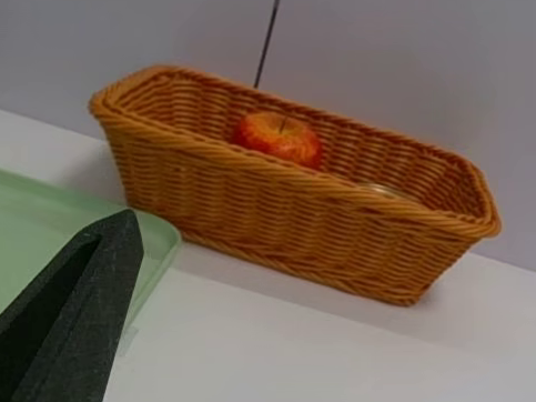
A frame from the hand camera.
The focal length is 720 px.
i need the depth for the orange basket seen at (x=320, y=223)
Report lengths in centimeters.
49.9 cm
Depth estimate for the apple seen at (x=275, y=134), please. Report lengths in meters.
0.566 m
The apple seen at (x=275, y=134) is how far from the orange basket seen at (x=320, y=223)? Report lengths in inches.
4.2 in
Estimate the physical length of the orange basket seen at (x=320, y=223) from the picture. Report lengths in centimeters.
25.7 cm
